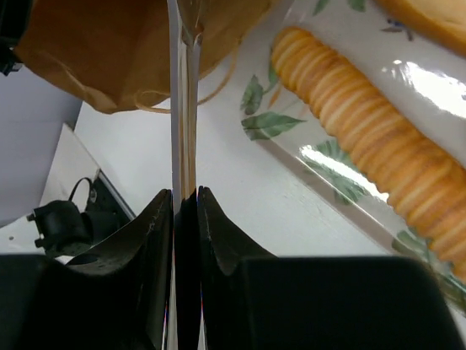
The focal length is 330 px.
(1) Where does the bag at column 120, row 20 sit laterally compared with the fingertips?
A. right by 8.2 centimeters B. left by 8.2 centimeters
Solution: B.
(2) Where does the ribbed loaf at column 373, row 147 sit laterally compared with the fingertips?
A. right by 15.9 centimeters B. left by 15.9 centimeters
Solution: A.
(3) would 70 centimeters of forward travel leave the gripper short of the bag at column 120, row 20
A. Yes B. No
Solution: B.
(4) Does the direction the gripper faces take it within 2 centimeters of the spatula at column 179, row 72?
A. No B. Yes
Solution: A.
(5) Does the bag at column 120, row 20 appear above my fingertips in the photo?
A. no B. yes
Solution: B.
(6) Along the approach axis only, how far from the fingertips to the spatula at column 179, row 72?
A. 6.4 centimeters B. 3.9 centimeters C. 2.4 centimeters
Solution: B.
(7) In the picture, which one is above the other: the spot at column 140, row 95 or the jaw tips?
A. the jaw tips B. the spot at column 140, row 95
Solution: B.
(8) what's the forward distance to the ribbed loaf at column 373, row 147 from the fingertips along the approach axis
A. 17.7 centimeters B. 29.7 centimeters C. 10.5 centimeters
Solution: C.
